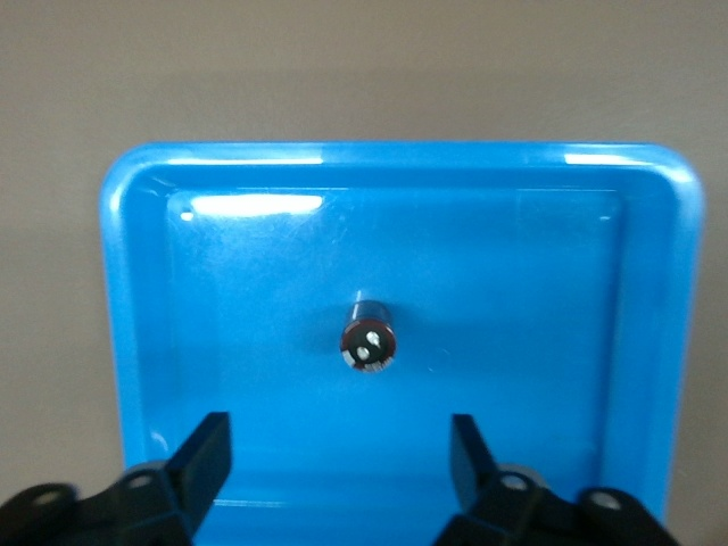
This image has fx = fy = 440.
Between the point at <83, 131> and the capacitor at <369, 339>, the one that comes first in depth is the capacitor at <369, 339>.
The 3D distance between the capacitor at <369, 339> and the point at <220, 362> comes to 115 mm.
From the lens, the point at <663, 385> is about 260 mm away.
